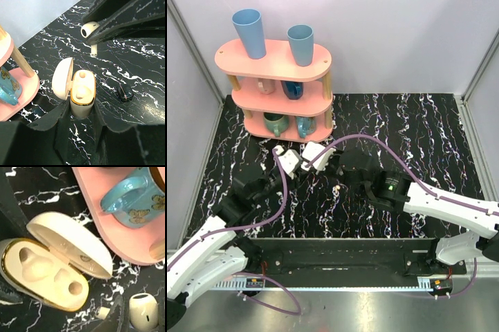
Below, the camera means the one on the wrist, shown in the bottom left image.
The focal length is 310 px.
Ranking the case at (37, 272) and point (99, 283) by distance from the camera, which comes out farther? point (99, 283)
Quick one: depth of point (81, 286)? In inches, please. ~6.9 in
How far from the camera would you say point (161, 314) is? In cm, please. ~11.3 cm
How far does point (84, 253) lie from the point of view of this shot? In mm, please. ~159 mm
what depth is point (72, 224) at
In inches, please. ~6.1 in
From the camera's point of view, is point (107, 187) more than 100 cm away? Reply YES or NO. NO
